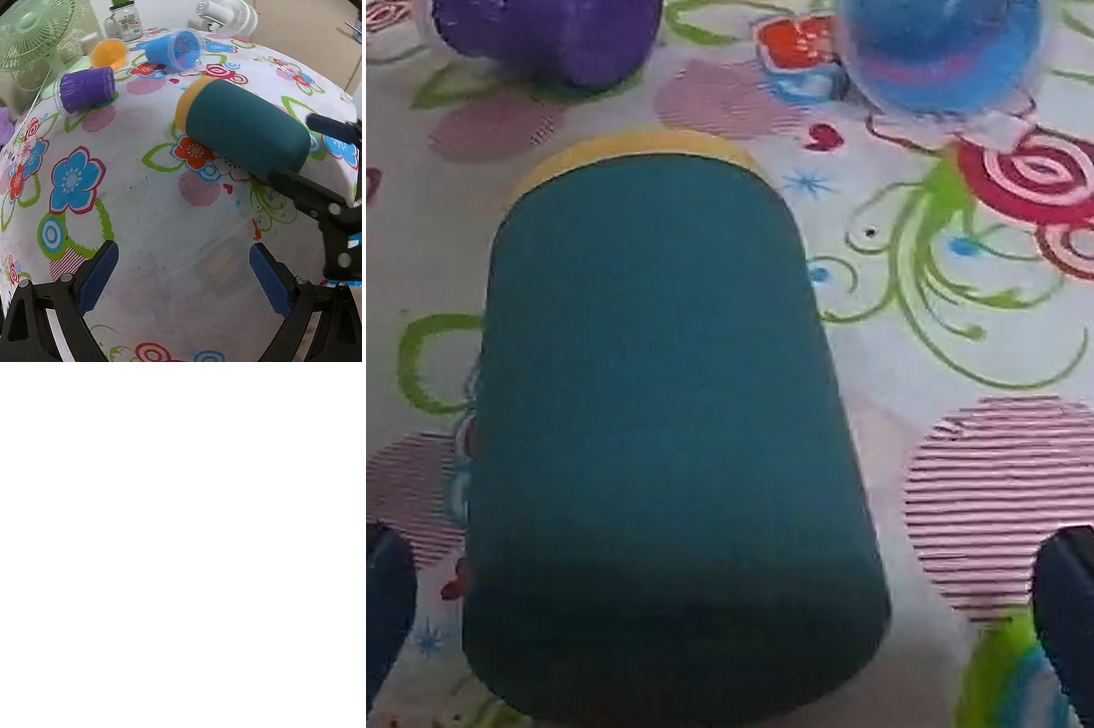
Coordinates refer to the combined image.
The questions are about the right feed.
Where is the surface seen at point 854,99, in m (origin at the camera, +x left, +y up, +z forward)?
(-0.045, 0.095, 0.292)

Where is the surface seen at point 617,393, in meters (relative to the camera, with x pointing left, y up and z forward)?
(0.016, -0.004, 0.122)

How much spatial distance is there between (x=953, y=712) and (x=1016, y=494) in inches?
2.03

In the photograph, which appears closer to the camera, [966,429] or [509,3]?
[966,429]

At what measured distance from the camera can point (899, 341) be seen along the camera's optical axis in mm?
205

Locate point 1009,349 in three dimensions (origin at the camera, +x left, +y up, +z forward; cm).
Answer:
(-6.8, 0.3, 19.9)

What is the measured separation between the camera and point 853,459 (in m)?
0.132

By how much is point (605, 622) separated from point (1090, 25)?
13.39 inches

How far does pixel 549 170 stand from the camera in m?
0.169

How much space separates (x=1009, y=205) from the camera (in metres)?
0.239

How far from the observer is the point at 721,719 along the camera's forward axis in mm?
128

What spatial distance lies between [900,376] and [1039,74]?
171 millimetres

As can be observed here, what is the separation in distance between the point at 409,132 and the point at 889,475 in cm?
23.7

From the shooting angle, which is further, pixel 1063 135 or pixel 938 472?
pixel 1063 135

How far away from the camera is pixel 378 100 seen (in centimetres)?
33.7

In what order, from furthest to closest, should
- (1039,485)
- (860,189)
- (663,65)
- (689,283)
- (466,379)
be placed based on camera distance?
(663,65) → (860,189) → (466,379) → (1039,485) → (689,283)

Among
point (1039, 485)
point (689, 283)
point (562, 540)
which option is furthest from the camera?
point (1039, 485)

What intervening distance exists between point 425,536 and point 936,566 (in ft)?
0.354

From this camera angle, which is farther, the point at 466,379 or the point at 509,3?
the point at 509,3

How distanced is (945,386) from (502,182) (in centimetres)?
16.4

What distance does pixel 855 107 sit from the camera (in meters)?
0.285

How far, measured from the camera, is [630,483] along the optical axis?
4.39 inches

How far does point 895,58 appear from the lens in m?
0.290
